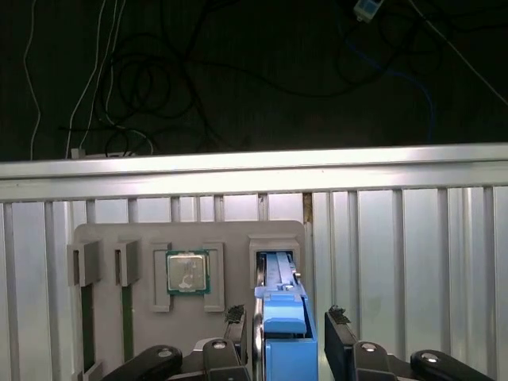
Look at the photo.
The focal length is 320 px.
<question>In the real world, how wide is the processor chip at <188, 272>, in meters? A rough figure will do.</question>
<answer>Approximately 0.04 meters</answer>
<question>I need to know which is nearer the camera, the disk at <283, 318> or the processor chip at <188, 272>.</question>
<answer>The disk</answer>
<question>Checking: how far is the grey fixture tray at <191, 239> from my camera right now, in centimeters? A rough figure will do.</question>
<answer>Approximately 27 centimeters</answer>
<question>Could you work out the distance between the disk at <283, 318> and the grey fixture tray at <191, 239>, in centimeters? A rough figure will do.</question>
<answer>Approximately 16 centimeters</answer>
